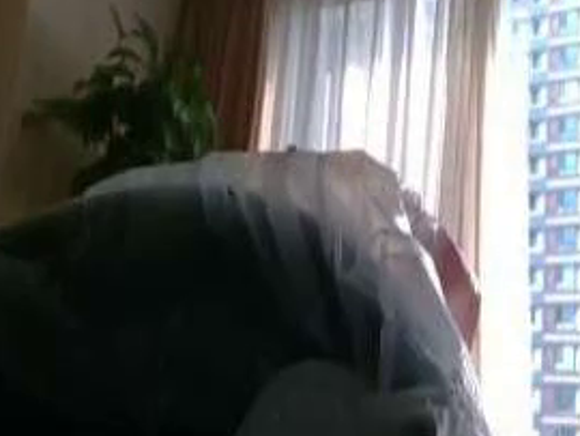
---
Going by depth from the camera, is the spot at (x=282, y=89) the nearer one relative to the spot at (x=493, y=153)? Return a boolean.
false
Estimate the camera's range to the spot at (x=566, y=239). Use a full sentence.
The camera is separated from the spot at (x=566, y=239) by 9.1 feet.
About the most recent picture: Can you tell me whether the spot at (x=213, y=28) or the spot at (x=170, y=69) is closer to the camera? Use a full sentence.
For the spot at (x=213, y=28) versus the spot at (x=170, y=69), closer to the camera is the spot at (x=170, y=69).
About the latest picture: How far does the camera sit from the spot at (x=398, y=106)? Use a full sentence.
The distance from the camera to the spot at (x=398, y=106) is 10.3 feet.
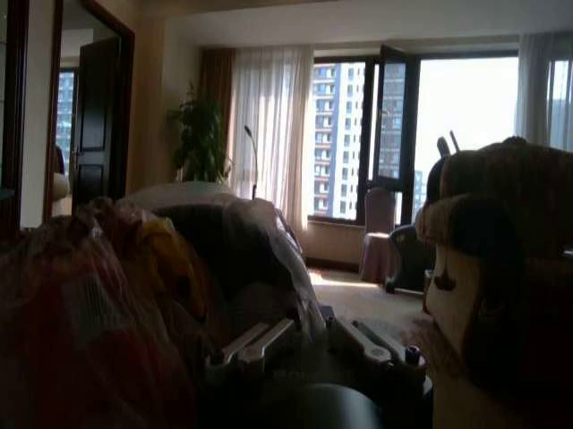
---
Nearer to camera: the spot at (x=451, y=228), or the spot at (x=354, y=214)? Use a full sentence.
Between the spot at (x=354, y=214) and the spot at (x=451, y=228), the nearer to the camera turns out to be the spot at (x=451, y=228).
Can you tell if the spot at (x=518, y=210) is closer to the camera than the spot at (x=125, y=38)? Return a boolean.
true
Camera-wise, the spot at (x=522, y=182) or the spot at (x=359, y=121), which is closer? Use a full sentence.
Between the spot at (x=522, y=182) and the spot at (x=359, y=121), the one closer to the camera is the spot at (x=522, y=182).
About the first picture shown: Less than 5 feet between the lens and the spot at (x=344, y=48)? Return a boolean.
false
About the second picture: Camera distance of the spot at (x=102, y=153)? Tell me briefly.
The spot at (x=102, y=153) is at a depth of 11.7 feet.
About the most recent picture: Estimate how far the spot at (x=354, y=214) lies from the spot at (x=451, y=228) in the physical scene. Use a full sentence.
As the crow flies, the spot at (x=451, y=228) to the spot at (x=354, y=214) is 9.1 feet.
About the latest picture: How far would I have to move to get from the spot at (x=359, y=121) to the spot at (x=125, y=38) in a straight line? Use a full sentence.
The spot at (x=359, y=121) and the spot at (x=125, y=38) are 10.1 feet apart.
